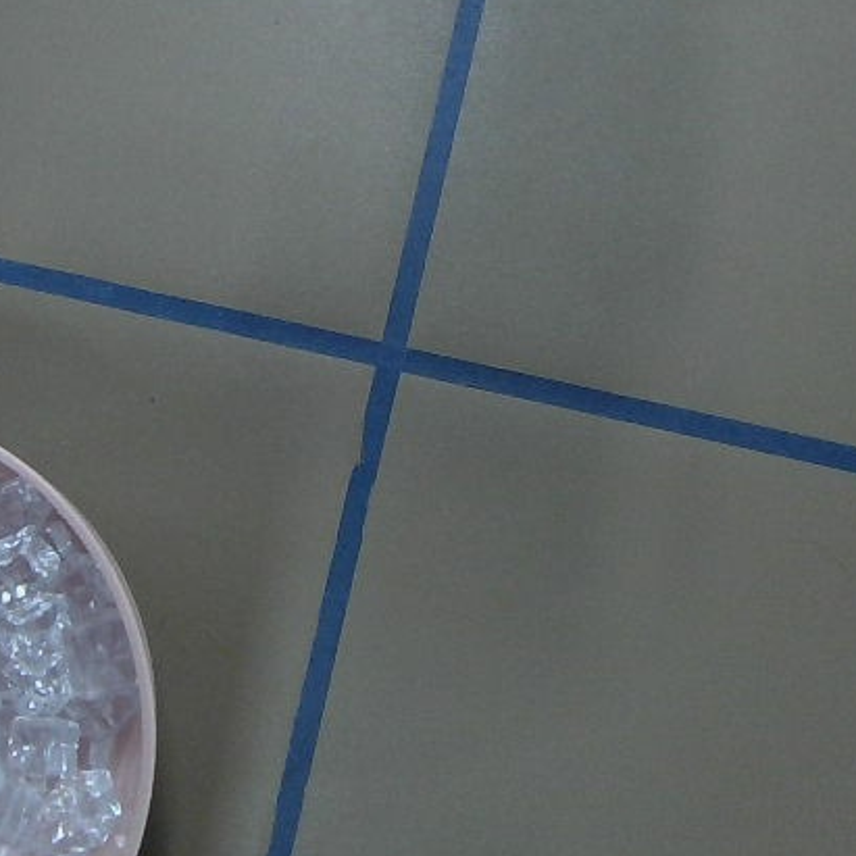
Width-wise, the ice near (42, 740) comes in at 0.9 inches.
